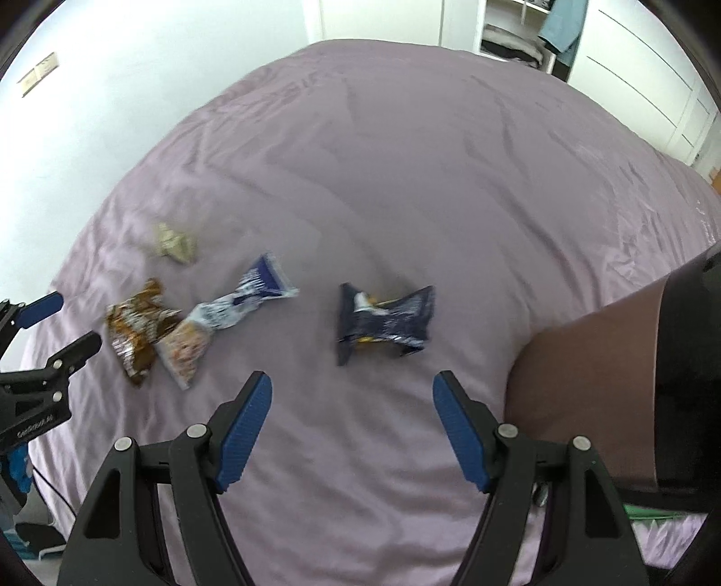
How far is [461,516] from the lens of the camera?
146 millimetres

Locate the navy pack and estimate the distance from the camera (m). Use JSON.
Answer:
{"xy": [385, 322], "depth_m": 0.187}

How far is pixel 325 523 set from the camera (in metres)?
0.15

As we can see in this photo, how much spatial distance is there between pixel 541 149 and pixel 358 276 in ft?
1.19

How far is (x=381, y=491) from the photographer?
6.28 inches

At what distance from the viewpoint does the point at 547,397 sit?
0.484 feet

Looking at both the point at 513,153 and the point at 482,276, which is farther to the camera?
the point at 513,153

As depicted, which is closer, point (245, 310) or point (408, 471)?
point (408, 471)

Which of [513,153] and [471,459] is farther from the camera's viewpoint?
[513,153]

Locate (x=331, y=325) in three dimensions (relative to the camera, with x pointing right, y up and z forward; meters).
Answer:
(-0.016, -0.019, 0.212)

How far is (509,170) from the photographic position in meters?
0.28

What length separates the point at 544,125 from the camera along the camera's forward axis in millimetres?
335

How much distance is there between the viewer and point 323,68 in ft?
1.49

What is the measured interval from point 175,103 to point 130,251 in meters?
1.01

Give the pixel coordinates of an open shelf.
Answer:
[517, 40]

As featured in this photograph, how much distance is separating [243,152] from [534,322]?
1.281 feet

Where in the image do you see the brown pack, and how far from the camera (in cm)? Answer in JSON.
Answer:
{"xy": [134, 325], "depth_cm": 18.1}

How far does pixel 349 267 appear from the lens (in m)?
0.23

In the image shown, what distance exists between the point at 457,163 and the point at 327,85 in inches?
12.34

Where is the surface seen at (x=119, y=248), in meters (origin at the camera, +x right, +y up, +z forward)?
(-0.304, 0.069, 0.263)
